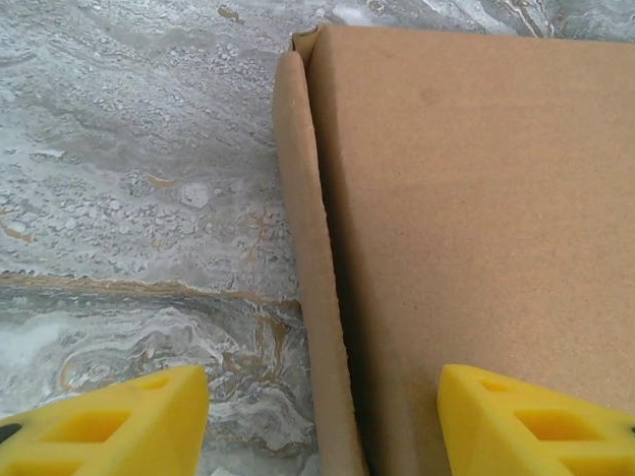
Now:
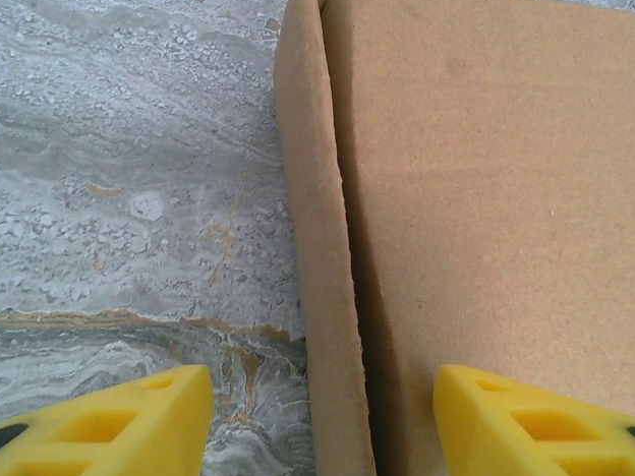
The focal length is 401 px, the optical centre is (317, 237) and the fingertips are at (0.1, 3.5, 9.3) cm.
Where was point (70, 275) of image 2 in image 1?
[133, 250]
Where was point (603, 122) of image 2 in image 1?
[579, 133]
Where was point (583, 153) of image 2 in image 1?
[563, 161]
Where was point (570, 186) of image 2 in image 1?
[554, 192]
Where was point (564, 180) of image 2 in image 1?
[547, 187]
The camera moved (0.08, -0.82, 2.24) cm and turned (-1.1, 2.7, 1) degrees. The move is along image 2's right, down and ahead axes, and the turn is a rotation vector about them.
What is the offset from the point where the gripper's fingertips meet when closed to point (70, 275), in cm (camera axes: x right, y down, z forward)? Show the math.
Match in image 1: (133, 250)
Lens distortion: small
Without the rotation = (133, 250) rotated by (1.1, -2.7, -1) degrees = (110, 246)
Disparity in x = 110 - 70 = 40 px
Pixels from centre = 110 - 317 = -207 px
Depth = (focal length * move right - pixels from centre * move ahead) / disparity = (401 * 0.08 - (-207) * 2.24) / 40 = (32.08 - (-463.68)) / 40 = 495.76 / 40 = 12.4 cm
Right of the camera = (x - centre x) * depth / focal length = (70 - 317) * 12.4 / 401 = -7.6 cm
Down from the camera = (y - centre y) * depth / focal length = (275 - 237) * 12.4 / 401 = 1.2 cm
From the fingertips = (right, down, depth) - fingertips = (-7.6, 1.2, 12.4) - (0.1, 3.5, 9.3) = (-7.7, -2.3, 3.1) cm
Between the fingers? no
